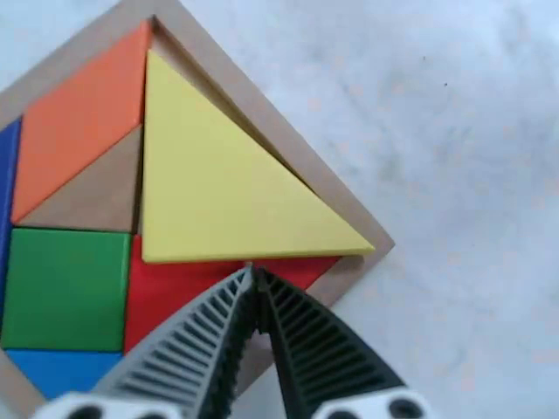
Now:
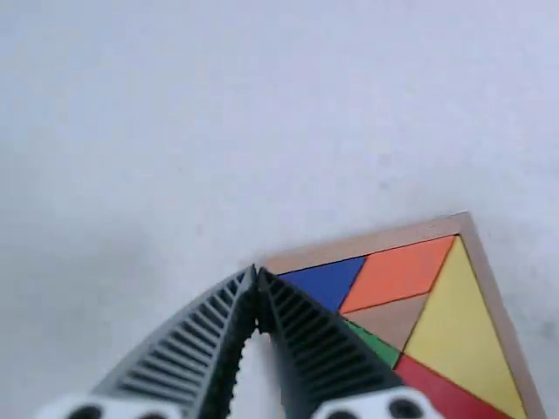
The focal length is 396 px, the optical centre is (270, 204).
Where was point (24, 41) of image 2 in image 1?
out of view
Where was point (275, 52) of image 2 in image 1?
out of view
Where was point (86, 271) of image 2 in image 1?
out of view
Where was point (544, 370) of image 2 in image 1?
[430, 223]
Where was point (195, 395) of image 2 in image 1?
on the gripper
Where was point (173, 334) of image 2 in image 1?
on the gripper
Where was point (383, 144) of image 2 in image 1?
out of view
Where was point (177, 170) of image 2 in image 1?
out of view
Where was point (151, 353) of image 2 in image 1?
on the gripper
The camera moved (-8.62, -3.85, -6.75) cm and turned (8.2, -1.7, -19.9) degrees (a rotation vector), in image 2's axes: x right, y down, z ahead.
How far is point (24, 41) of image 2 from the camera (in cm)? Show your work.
Match in image 1: out of view, so can't triangulate
Depth ≈ 20.5 cm
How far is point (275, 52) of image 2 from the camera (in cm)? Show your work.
Match in image 1: out of view, so can't triangulate
Depth ≈ 20.6 cm
